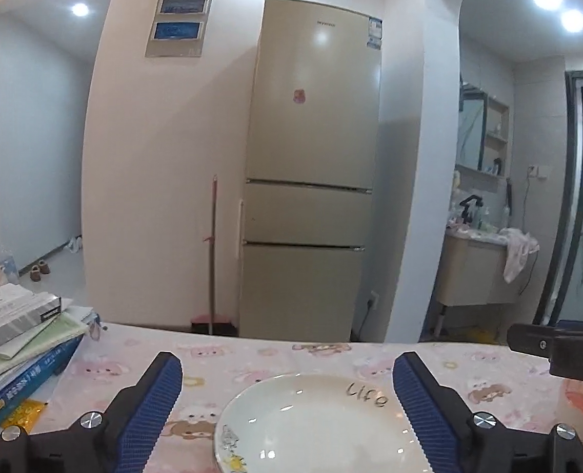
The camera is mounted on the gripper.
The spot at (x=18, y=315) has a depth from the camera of 0.29 m.
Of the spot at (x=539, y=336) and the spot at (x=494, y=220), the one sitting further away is the spot at (x=494, y=220).
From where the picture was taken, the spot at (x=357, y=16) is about 1.11 m away.
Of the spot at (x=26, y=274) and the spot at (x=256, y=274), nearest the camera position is the spot at (x=256, y=274).
